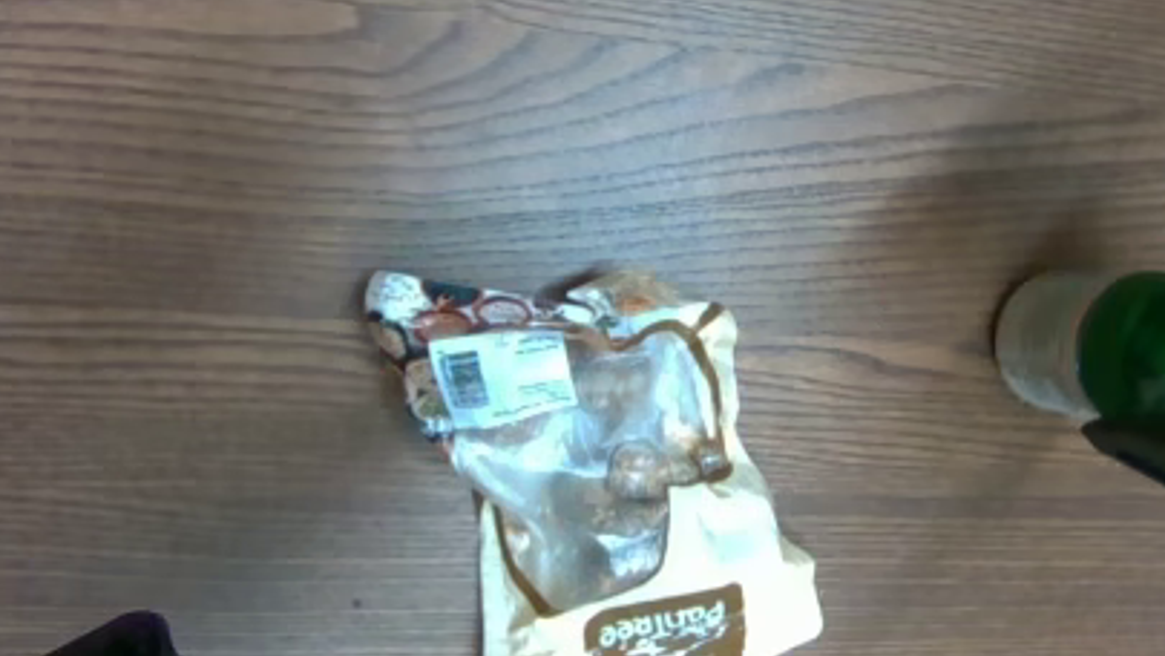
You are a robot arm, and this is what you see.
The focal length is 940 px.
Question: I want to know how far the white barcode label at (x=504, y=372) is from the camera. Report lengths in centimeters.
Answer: ~34.6 cm

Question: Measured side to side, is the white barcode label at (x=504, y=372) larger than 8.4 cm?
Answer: No

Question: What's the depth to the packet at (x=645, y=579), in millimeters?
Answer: ~370 mm

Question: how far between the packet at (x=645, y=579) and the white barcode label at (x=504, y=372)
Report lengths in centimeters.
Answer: ~10.0 cm

